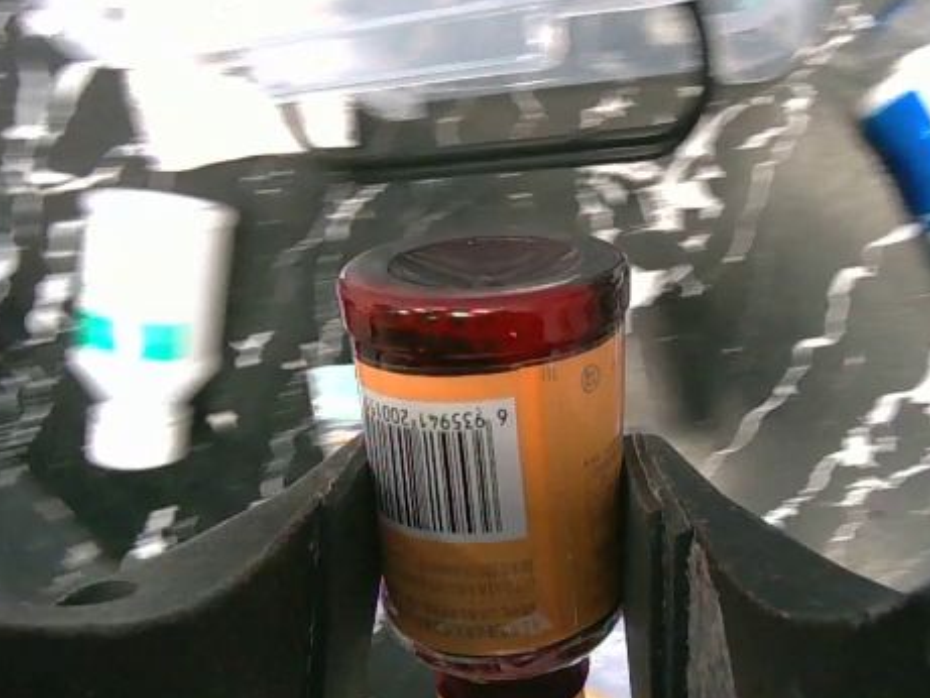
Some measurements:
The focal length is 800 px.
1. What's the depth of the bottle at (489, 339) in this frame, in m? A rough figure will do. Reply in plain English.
Along the camera's viewing axis, the bottle at (489, 339) is 0.11 m out.
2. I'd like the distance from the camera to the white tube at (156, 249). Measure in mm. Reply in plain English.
The estimated depth of the white tube at (156, 249) from the camera is 268 mm.
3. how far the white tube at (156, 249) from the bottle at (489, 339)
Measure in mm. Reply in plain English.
The distance from the white tube at (156, 249) to the bottle at (489, 339) is 208 mm.
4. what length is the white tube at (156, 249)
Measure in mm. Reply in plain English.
The actual length of the white tube at (156, 249) is close to 103 mm.
